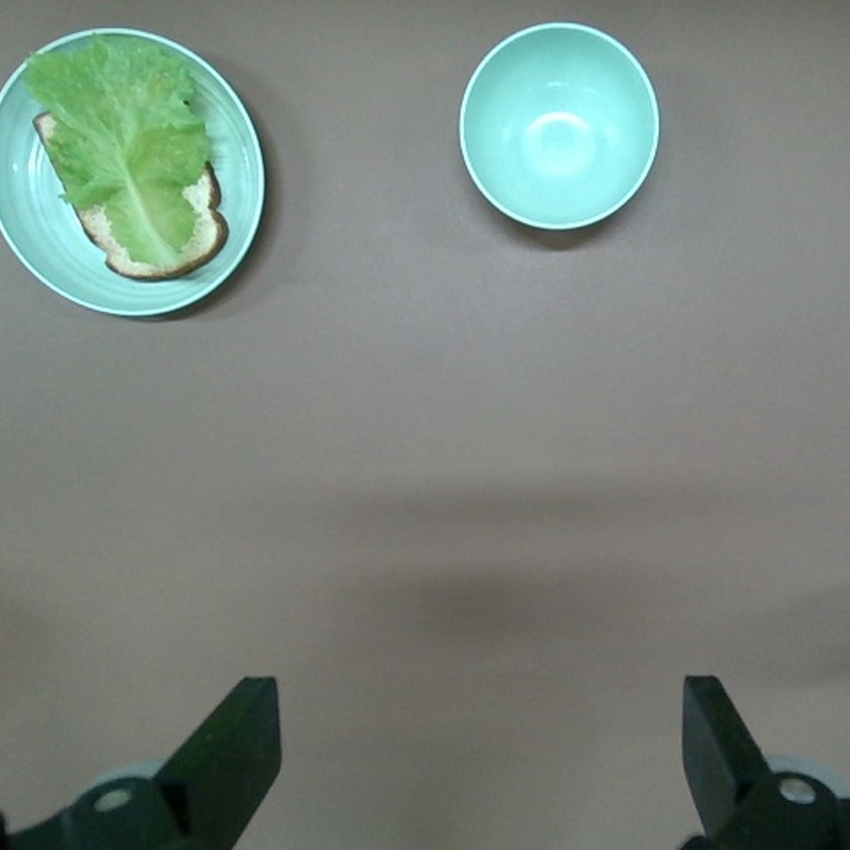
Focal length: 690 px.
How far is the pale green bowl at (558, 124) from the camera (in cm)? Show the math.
Physical size ≈ 13.8 cm
Edge pixels: (459, 126), (657, 126)
Size in the image = 657 - 459 = 198 px
Distance from the camera = focal length × physical size / size in the image = 690 × 13.8 / 198 = 48.1 cm
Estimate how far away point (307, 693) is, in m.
0.571
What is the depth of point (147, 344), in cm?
53.4
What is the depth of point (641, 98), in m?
0.477
